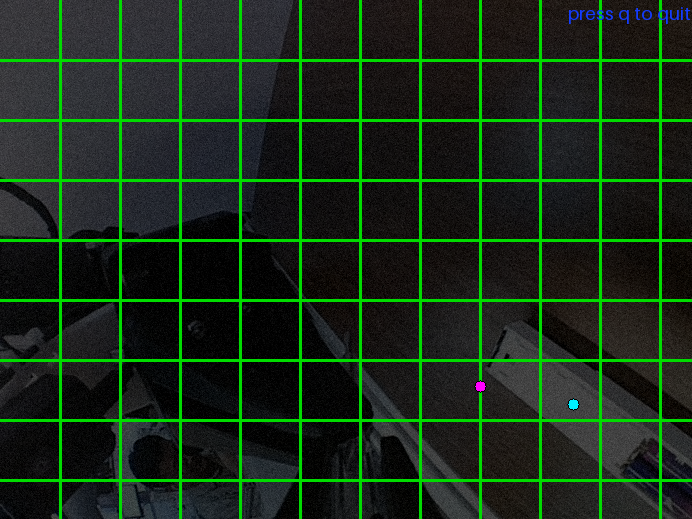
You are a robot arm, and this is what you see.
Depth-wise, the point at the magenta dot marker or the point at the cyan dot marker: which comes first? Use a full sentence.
Of the point at the magenta dot marker and the point at the cyan dot marker, the one in front from the camera's view is the point at the cyan dot marker.

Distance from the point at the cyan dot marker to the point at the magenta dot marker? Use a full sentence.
The distance separating the point at the magenta dot marker and the point at the cyan dot marker is roughly 7.9 centimeters.

